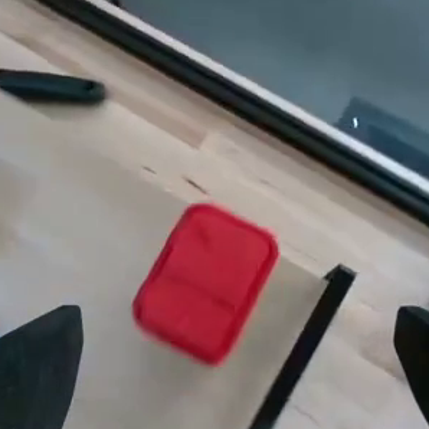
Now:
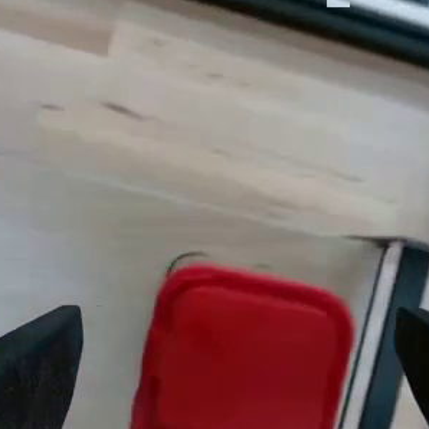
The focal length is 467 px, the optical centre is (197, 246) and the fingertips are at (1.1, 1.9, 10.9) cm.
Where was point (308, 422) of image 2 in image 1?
[242, 289]
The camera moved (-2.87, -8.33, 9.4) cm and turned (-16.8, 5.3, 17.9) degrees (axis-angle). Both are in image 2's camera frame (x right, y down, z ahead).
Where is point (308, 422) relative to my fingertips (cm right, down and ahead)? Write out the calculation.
In image 1: (242, 289)
Lens distortion: small
Corrected for the turn = (242, 289) rotated by (16.8, -5.3, -17.9) degrees = (189, 143)
Disparity in y = 143 - 422 = -279 px
Pixels from centre = 143 - 246 = -103 px
Depth = (focal length · move down - pixels from centre · move ahead) / disparity = (467 · (-8.33) - (-103) · 9.4) / (-279) = (-3890.11 - (-968.2)) / (-279) = -2921.91 / (-279) = 10.5 cm
Right of the camera = (x - centre x) · depth / focal length = (308 - 197) · 10.5 / 467 = 2.5 cm
Down from the camera = (y - centre y) · depth / focal length = (422 - 246) · 10.5 / 467 = 4.0 cm
From the fingertips = (right, down, depth) - fingertips = (2.5, 4.0, 10.5) - (1.1, 1.9, 10.9) = (1.4, 2.1, -0.4) cm
Is that point where the fingertips would close? no
